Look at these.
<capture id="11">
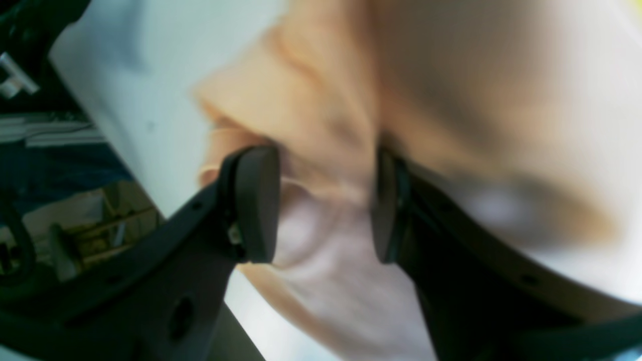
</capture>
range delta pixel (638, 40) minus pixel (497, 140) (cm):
-2.8
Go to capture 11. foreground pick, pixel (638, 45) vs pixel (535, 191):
pixel (638, 45)
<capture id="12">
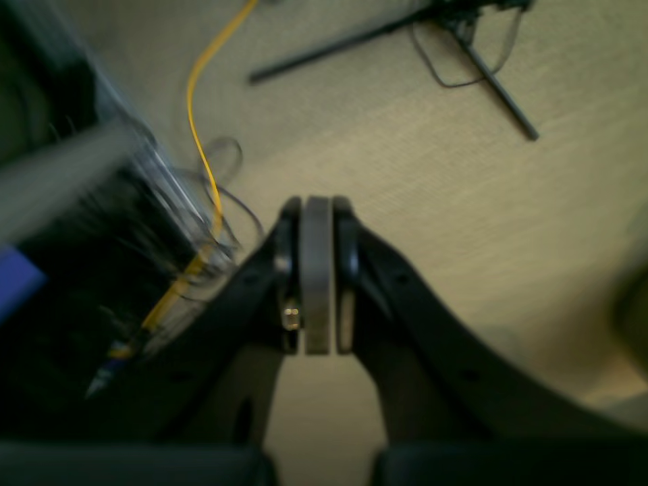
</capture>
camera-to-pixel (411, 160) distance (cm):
34.3
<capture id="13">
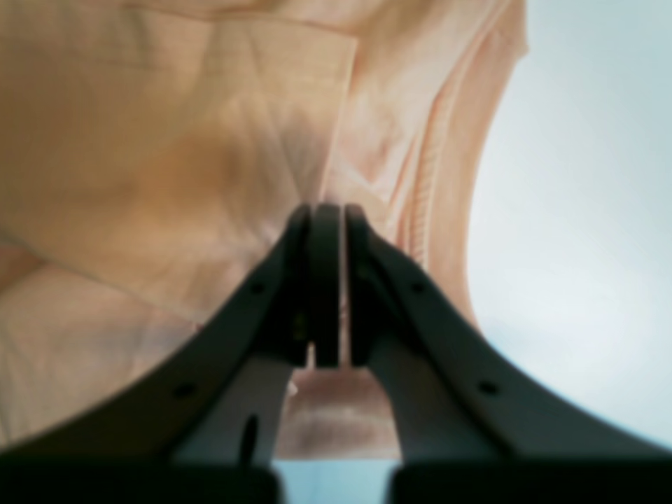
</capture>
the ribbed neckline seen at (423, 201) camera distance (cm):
14.4
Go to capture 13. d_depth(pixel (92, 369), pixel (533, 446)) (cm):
9.4
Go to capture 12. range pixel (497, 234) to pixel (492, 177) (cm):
6.6
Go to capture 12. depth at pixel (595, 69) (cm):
32.6
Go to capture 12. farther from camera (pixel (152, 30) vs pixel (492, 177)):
pixel (492, 177)
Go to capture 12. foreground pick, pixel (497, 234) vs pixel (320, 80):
pixel (320, 80)
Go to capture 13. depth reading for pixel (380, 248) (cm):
9.6
